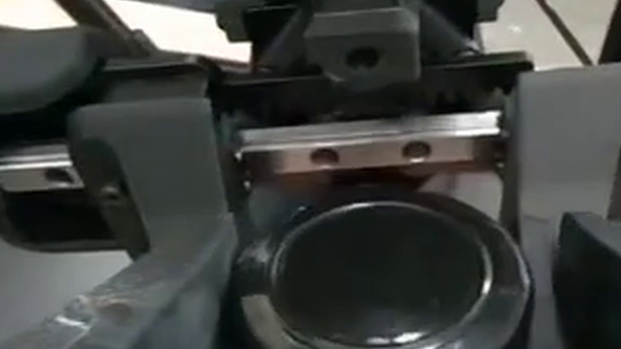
What's nearer the camera in this picture, the spot at pixel (136, 333) or the spot at pixel (565, 36)?
a) the spot at pixel (565, 36)
b) the spot at pixel (136, 333)
b)
I'm wondering how far the spot at pixel (399, 104) is from the spot at pixel (565, 36).
a) 303 cm
b) 72 cm
c) 148 cm
d) 35 cm
a)
Can you tell how far the spot at pixel (399, 104) is from the camera?
a) 43 cm
b) 25 cm
c) 15 cm
d) 8 cm
c)
